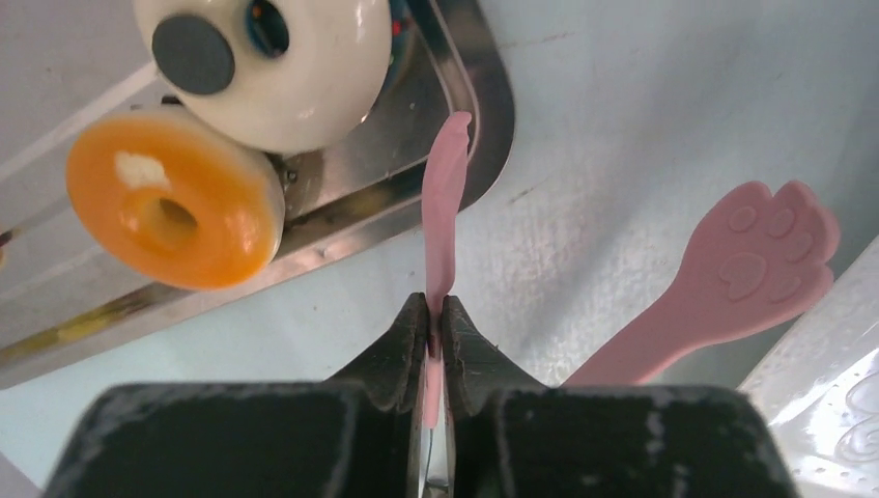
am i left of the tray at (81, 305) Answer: No
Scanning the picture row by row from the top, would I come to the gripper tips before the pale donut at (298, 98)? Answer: No
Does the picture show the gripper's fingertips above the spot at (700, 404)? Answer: Yes
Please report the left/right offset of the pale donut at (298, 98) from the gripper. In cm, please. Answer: Left: 3.8 centimetres
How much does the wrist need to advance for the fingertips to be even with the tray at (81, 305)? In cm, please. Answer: About 3.9 centimetres
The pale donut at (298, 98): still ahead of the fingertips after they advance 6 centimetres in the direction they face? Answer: No
